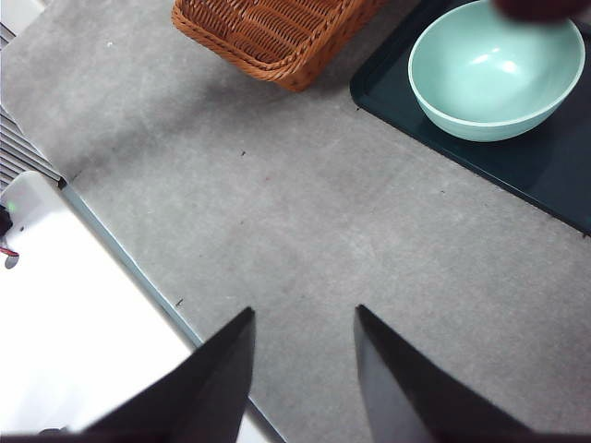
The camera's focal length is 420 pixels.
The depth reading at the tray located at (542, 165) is 12.8 inches.
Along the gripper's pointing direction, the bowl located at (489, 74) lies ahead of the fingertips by 11.1 inches.
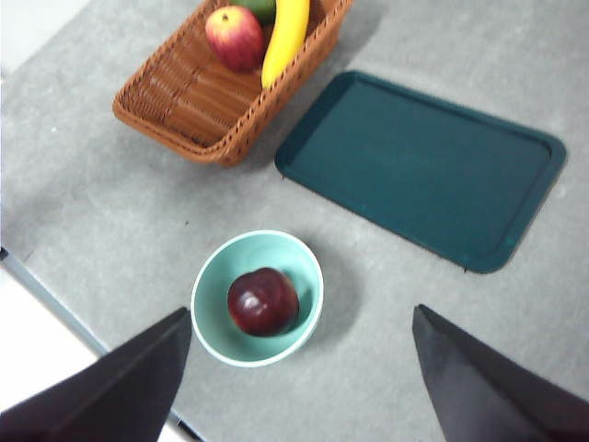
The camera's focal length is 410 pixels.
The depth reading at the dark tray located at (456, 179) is 16.3 inches.
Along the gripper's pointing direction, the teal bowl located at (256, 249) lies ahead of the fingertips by 10.1 inches.
